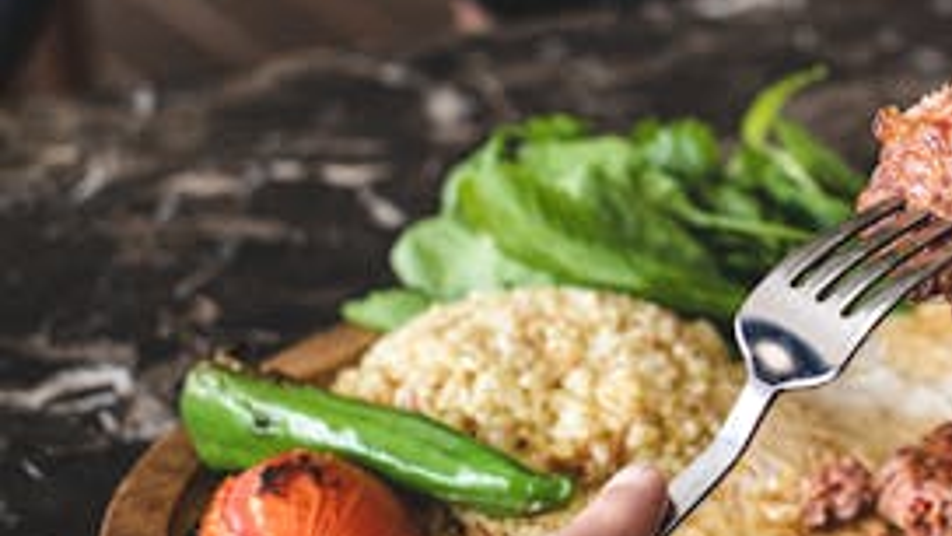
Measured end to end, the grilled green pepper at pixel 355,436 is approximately 10.0 centimeters.
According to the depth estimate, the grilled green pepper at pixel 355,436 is 85.0 centimeters from the camera.
